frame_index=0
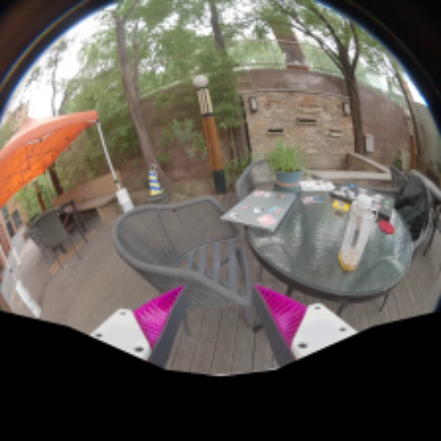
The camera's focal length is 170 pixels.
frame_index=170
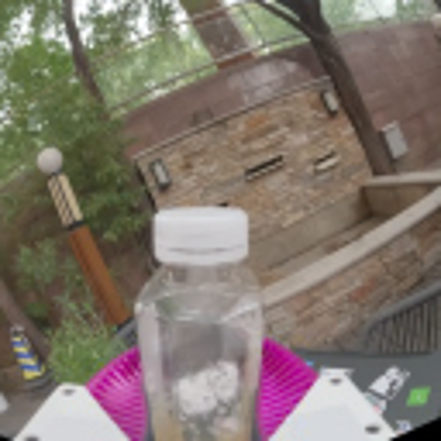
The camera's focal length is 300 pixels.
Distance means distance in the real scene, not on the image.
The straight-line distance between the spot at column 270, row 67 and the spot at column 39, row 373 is 4.24 m.
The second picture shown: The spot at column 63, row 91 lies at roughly 2.57 m from the camera.
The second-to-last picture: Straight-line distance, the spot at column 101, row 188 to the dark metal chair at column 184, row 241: 2.90 m.
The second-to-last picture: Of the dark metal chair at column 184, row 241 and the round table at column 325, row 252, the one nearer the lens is the round table.
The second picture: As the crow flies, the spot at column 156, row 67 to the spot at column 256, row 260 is 2.50 m.
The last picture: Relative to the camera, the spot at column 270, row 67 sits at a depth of 3.27 m.
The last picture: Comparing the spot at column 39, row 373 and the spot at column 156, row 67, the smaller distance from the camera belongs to the spot at column 39, row 373.
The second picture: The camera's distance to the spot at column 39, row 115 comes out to 2.55 m.
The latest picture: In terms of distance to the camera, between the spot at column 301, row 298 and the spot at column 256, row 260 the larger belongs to the spot at column 256, row 260.
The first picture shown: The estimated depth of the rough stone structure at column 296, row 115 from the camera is 2.76 m.
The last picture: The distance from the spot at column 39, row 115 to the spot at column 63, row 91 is 0.35 m.
